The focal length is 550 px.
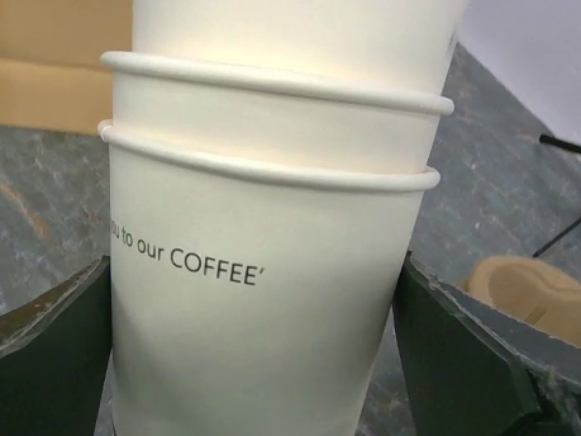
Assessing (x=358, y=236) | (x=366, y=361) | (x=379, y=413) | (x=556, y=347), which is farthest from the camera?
(x=379, y=413)

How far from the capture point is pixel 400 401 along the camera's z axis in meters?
0.337

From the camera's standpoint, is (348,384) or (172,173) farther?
(348,384)

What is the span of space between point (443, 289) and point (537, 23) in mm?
620

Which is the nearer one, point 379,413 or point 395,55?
point 395,55

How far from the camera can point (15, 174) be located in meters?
0.353

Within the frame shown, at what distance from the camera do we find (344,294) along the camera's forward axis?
11.6 centimetres

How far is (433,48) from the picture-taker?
11.1 centimetres

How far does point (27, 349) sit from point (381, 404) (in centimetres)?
27.6

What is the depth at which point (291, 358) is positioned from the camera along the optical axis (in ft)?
0.383

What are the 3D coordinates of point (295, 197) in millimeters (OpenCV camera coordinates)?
(1, -4, 103)

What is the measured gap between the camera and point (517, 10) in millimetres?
652

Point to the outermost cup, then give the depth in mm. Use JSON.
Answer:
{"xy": [260, 282], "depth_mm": 109}

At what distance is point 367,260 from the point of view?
11.6cm

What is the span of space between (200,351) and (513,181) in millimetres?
475

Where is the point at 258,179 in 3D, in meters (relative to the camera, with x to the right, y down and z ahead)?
(-0.006, -0.007, 0.101)

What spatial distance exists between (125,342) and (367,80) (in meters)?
0.080

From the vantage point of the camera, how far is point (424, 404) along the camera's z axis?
12.2 cm
